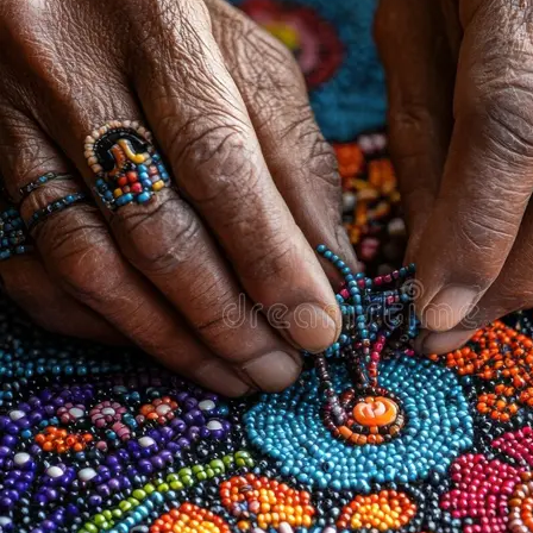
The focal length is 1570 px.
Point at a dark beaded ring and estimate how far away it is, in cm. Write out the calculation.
Position in the image: (56, 207)
Edge pixels: (25, 224), (86, 193)
Apparent span = √((86 - 25)² + (224 - 193)²) = 68 px
Actual span ≈ 1.6 cm
Distance from the camera = focal length · actual span / apparent span = 1570 · 1.6 / 68 = 36.9 cm
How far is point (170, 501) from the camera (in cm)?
33.7
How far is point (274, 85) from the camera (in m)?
0.39
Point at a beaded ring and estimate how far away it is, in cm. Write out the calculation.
Position in the image: (125, 163)
Edge pixels: (106, 124), (144, 202)
Apparent span = √((144 - 106)² + (202 - 124)²) = 87 px
Actual span ≈ 2.0 cm
Distance from the camera = focal length · actual span / apparent span = 1570 · 2.0 / 87 = 36.1 cm
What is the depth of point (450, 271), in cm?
35.4
